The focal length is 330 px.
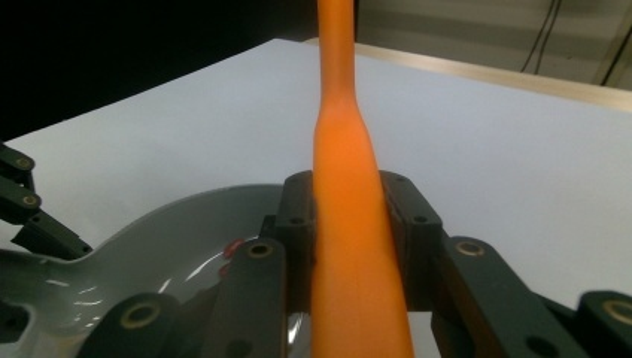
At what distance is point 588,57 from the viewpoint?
3.604 feet

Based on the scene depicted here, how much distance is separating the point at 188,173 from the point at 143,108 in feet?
0.539

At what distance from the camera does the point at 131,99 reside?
0.401m

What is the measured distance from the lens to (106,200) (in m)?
0.251

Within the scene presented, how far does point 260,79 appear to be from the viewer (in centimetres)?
41.4

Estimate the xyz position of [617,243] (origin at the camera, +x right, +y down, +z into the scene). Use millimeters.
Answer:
(174, 38, 185)

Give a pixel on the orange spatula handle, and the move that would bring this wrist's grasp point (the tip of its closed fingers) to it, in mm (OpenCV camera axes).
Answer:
(356, 246), offset (2, 11, -30)

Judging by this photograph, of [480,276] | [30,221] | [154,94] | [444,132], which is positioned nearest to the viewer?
[480,276]

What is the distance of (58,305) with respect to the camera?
0.162m

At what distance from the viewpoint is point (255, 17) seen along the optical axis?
2.640 feet

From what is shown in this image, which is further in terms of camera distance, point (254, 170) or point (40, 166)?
point (40, 166)

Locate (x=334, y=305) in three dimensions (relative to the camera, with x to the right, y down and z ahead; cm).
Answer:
(0.4, 2.8, 7.2)

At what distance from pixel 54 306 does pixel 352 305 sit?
0.557 feet

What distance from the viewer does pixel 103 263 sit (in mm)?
168

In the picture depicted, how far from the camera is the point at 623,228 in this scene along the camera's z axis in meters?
0.192

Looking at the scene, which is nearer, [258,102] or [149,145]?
[149,145]

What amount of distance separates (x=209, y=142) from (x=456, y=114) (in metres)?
0.237

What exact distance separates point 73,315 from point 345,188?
16.3 cm
